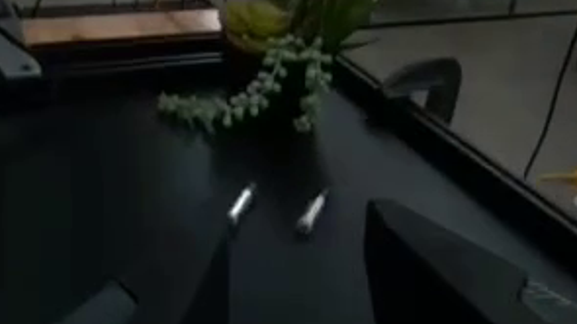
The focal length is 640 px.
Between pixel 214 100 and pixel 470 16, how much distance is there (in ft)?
10.836

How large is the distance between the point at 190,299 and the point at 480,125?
2.463 m

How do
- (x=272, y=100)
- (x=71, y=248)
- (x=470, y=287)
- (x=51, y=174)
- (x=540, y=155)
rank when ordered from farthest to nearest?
(x=540, y=155)
(x=272, y=100)
(x=51, y=174)
(x=71, y=248)
(x=470, y=287)

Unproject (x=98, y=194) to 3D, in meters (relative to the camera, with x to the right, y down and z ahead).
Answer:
(-0.125, 0.021, 0.412)

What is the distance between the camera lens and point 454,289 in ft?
0.247

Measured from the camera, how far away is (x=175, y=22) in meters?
0.662

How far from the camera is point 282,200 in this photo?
44.0 cm

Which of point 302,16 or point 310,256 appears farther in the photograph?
point 302,16

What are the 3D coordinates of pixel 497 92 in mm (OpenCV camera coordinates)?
(856, -292, 2703)

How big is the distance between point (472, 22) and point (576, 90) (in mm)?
804

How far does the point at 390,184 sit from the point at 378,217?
0.383 m

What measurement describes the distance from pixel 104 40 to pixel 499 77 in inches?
99.26

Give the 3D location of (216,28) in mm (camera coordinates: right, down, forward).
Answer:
(-77, -141, 660)

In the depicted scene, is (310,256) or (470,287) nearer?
(470,287)

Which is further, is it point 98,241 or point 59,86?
point 59,86

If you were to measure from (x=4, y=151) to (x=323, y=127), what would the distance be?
25.2 centimetres

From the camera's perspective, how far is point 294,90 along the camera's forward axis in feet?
1.668

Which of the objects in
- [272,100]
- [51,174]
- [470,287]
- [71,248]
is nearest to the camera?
[470,287]

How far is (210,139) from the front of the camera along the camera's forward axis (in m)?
0.493

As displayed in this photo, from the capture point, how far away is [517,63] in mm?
3029

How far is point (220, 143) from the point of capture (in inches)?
19.28

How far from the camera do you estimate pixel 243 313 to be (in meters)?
0.346

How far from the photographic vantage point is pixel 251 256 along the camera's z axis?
0.386 meters
